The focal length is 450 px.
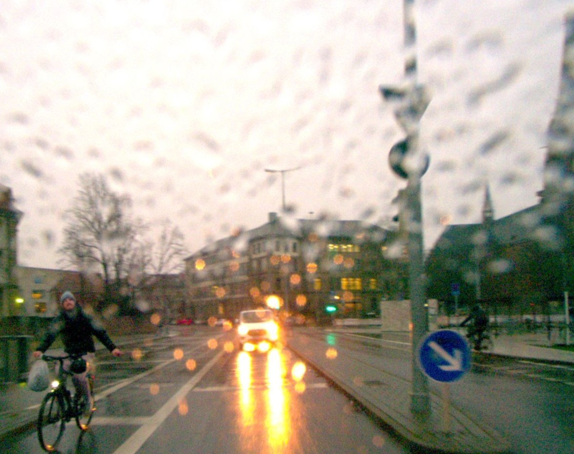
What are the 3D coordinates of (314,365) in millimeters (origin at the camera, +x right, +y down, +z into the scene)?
(739, 4061, 13139)

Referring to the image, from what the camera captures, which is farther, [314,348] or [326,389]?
[314,348]

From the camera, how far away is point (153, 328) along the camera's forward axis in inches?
2226

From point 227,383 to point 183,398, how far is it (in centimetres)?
202

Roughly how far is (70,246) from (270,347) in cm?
5923

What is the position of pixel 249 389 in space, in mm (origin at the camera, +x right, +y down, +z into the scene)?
(-868, 3609, 9604)

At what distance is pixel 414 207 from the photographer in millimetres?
6651

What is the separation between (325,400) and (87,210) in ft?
177

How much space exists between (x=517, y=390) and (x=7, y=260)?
179 ft

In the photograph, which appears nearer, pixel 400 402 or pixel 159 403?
pixel 400 402

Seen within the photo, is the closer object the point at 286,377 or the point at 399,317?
the point at 286,377

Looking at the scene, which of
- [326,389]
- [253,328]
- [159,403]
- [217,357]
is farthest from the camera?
[253,328]

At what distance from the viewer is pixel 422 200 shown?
6346mm

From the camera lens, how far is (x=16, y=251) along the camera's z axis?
50161mm

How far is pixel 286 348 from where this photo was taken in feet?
70.1

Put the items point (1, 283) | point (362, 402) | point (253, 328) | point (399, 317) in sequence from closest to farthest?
point (362, 402), point (253, 328), point (399, 317), point (1, 283)

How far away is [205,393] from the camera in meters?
9.13

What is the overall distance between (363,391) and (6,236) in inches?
2045

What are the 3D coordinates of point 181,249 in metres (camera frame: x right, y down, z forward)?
(-15.12, 3.01, 60.98)

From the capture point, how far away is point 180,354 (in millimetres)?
20278

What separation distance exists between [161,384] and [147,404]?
8.91 ft

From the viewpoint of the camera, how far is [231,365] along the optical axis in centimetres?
1449

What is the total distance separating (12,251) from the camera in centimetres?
4989
